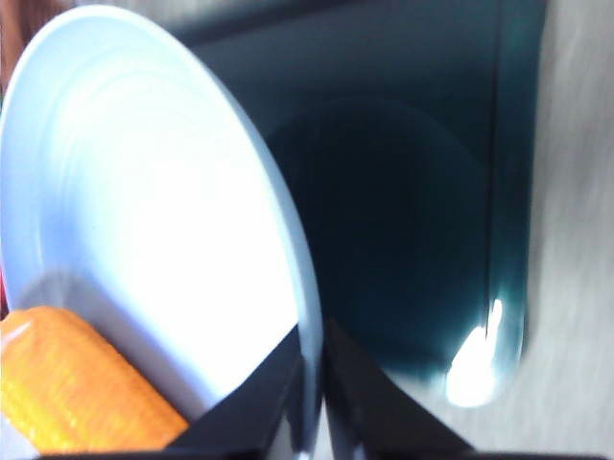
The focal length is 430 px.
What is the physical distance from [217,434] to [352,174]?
0.448 feet

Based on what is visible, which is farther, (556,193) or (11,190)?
(11,190)

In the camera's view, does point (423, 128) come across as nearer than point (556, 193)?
No

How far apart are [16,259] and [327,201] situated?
0.152 meters

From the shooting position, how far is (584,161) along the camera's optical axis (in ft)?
0.471

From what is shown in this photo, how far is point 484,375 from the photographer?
0.163 metres

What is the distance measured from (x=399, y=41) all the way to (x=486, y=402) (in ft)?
0.476

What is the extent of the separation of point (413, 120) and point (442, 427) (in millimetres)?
127

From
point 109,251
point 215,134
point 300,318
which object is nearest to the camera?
point 300,318

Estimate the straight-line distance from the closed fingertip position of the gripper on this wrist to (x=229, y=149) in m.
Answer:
0.062

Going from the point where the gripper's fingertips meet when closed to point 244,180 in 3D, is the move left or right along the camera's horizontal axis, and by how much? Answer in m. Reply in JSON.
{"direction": "left", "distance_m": 0.023}

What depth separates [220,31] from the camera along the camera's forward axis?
226 millimetres

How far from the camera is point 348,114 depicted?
0.187m

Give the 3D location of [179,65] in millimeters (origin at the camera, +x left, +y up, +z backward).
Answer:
(41, 50, -133)

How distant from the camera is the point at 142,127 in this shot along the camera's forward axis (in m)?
0.158

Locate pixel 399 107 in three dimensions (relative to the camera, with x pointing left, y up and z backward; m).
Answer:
(-0.034, 0.049, -0.174)

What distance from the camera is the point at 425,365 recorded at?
0.175 m

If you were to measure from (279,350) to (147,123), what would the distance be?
10.0cm

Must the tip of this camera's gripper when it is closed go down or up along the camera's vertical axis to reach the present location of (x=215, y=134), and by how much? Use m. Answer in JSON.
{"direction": "up", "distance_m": 0.060}

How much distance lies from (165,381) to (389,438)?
131 millimetres

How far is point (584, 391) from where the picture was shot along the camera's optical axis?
5.84 inches

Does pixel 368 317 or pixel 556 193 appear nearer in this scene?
pixel 556 193

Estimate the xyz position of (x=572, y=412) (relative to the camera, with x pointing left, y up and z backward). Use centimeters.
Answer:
(-9.0, -6.4, -15.1)

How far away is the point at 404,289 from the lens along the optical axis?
179 millimetres

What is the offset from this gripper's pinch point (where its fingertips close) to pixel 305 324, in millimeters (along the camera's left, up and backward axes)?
(3, 8, 25)

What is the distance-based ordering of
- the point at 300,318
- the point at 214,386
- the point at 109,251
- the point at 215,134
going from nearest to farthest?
the point at 300,318 < the point at 215,134 < the point at 214,386 < the point at 109,251

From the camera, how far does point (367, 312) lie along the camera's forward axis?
0.190 metres
